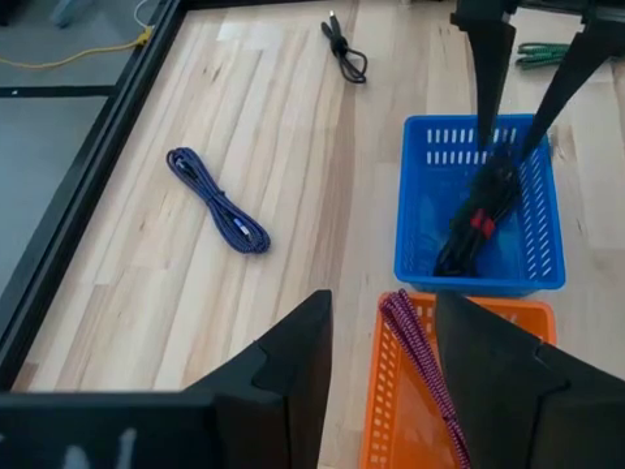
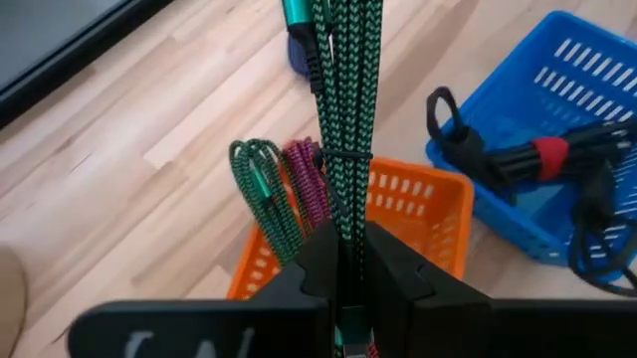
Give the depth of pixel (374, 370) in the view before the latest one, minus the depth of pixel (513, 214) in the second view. 9.1 centimetres
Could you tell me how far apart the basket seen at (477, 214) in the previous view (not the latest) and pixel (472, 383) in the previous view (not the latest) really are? 27.5 centimetres
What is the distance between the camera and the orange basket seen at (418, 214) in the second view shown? 21.9 centimetres
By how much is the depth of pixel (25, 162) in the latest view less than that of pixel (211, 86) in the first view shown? 24.1 centimetres
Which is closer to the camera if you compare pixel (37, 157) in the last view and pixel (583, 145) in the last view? pixel (583, 145) in the last view
